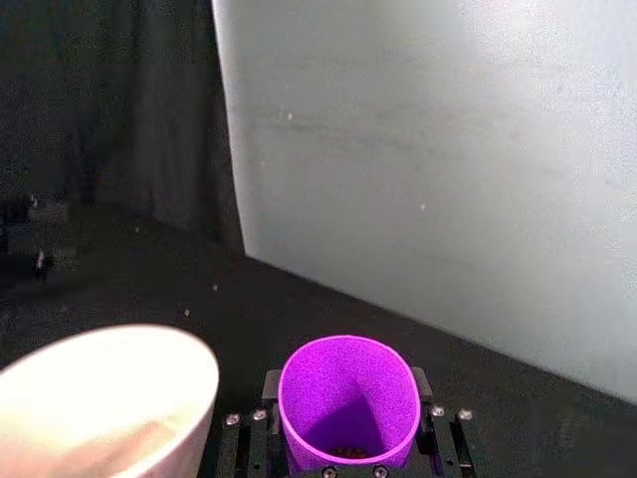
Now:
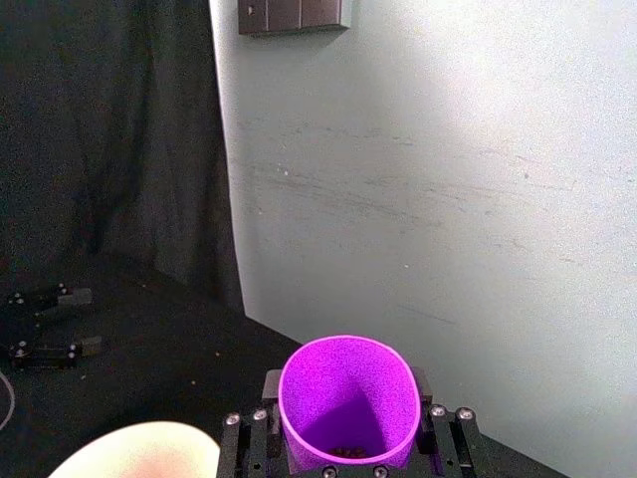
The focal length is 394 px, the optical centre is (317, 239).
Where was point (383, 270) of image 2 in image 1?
[396, 214]
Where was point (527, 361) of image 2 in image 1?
[558, 306]
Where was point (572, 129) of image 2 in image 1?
[620, 23]
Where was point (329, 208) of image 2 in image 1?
[337, 150]
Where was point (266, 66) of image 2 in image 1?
out of view
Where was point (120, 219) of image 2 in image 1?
[114, 170]
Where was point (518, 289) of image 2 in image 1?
[549, 223]
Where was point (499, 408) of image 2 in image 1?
[526, 361]
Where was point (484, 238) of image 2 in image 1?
[510, 167]
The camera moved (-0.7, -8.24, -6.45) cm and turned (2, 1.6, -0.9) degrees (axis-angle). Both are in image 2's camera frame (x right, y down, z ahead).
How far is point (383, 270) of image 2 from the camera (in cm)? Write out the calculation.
In image 1: (396, 214)
Lens distortion: small
Without the rotation = (396, 214) rotated by (-2, -1.6, 0.9) degrees = (385, 229)
Shift in y = 229 - 270 = -41 px
Pixels from centre = 229 - 239 = -10 px
Depth = (focal length * move down - pixels from centre * move ahead) / shift = (394 * (-8.24) - (-10) * (-6.45)) / (-41) = (-3246.56 - 64.5) / (-41) = -3311.06 / (-41) = 80.8 cm
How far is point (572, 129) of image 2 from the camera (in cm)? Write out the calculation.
In image 1: (620, 23)
Lens distortion: small
Without the rotation = (620, 23) rotated by (-2, -1.6, 0.9) degrees = (601, 49)
Shift in y = 49 - 129 = -80 px
Pixels from centre = 49 - 239 = -190 px
Depth = (focal length * move down - pixels from centre * move ahead) / shift = (394 * (-8.24) - (-190) * (-6.45)) / (-80) = (-3246.56 - 1225.5) / (-80) = -4472.06 / (-80) = 55.9 cm
